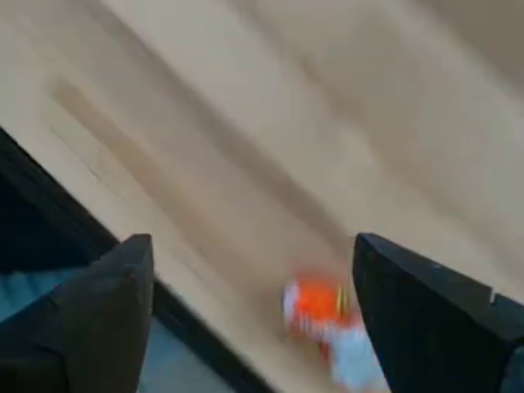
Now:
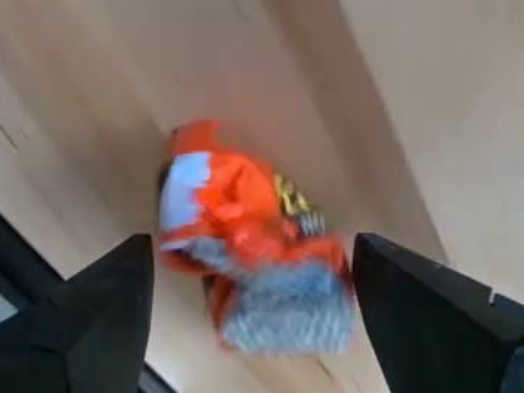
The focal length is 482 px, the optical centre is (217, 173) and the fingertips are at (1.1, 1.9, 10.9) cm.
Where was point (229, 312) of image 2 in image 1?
[327, 361]
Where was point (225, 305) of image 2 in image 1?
[325, 358]
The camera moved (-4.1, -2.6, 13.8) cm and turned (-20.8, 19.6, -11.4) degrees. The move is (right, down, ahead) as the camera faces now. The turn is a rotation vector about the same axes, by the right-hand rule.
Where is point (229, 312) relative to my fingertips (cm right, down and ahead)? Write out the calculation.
Match in image 1: (327, 361)
Lens distortion: small
Without the rotation = (327, 361) rotated by (20.8, -19.6, 11.4) degrees = (138, 176)
Shift in y = 176 − 312 = -136 px
Pixels from centre = 176 − 173 = 3 px
Depth = (focal length × move down − pixels from centre × move ahead) / shift = (482 × (-2.6) − 3 × 13.8) / (-136) = (-1253.2 − 41.4) / (-136) = -1294.6 / (-136) = 9.5 cm
Right of the camera = (x − centre x) × depth / focal length = (229 − 217) × 9.5 / 482 = 0.2 cm
Down from the camera = (y − centre y) × depth / focal length = (312 − 173) × 9.5 / 482 = 2.7 cm
From the fingertips = (right, down, depth) − fingertips = (0.2, 2.7, 9.5) − (1.1, 1.9, 10.9) = (-0.9, 0.8, -1.4) cm
Would closing now pinch that exact spot? yes
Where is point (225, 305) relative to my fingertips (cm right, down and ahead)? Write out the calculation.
Match in image 1: (325, 358)
Lens distortion: small
Without the rotation = (325, 358) rotated by (20.8, -19.6, 11.4) degrees = (137, 174)
Shift in y = 174 − 305 = -131 px
Pixels from centre = 174 − 173 = 1 px
Depth = (focal length × move down − pixels from centre × move ahead) / shift = (482 × (-2.6) − 1 × 13.8) / (-131) = (-1253.2 − 13.8) / (-131) = -1267 / (-131) = 9.7 cm
Right of the camera = (x − centre x) × depth / focal length = (225 − 217) × 9.7 / 482 = 0.2 cm
Down from the camera = (y − centre y) × depth / focal length = (305 − 173) × 9.7 / 482 = 2.7 cm
From the fingertips = (right, down, depth) − fingertips = (0.2, 2.7, 9.7) − (1.1, 1.9, 10.9) = (-0.9, 0.8, -1.2) cm
Would closing now pinch that exact spot? yes
